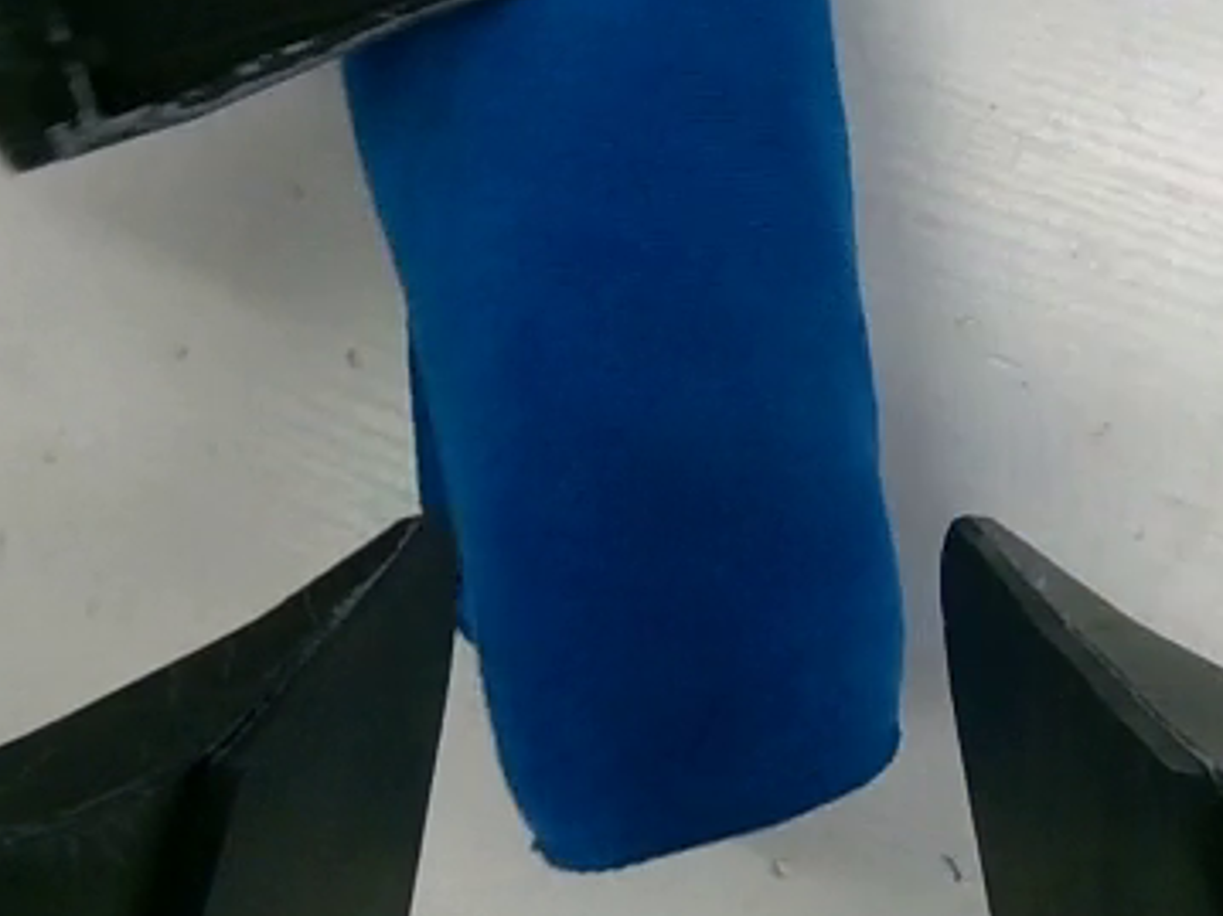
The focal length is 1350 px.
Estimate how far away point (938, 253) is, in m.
0.235
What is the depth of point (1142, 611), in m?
0.232
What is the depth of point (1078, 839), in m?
0.097
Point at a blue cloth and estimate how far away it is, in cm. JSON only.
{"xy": [601, 148], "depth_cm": 18.7}
